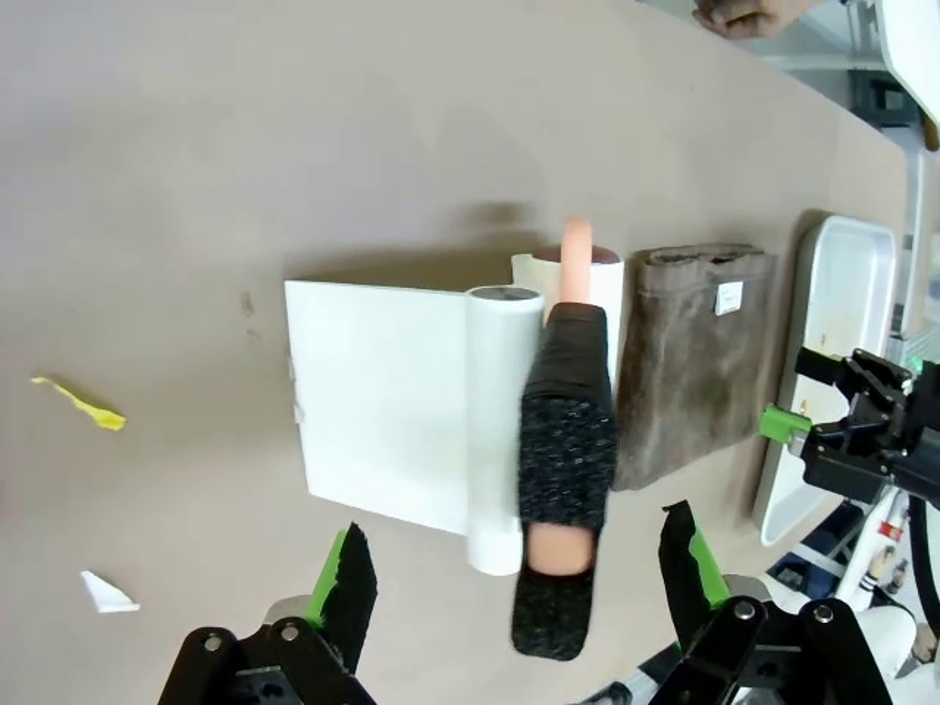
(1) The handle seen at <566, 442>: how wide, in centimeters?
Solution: 2
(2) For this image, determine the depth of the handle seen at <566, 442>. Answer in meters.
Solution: 0.11
